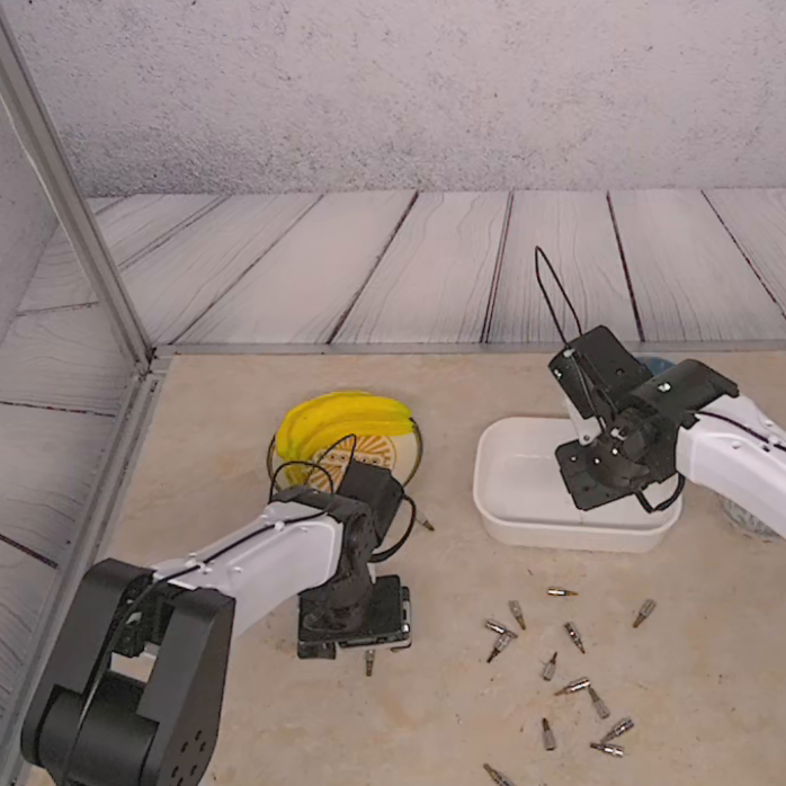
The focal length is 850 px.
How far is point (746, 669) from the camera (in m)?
0.926
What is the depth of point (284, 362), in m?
1.230
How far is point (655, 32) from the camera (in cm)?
92.9
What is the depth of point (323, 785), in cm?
84.4
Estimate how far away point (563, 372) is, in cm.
73.4
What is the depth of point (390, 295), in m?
1.202
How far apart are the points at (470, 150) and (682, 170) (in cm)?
26.6
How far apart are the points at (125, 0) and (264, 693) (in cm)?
74.7
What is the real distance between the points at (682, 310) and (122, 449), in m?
0.809
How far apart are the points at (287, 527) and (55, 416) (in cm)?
57.3
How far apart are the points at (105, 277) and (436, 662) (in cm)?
68.1
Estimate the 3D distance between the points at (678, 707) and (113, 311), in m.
0.900
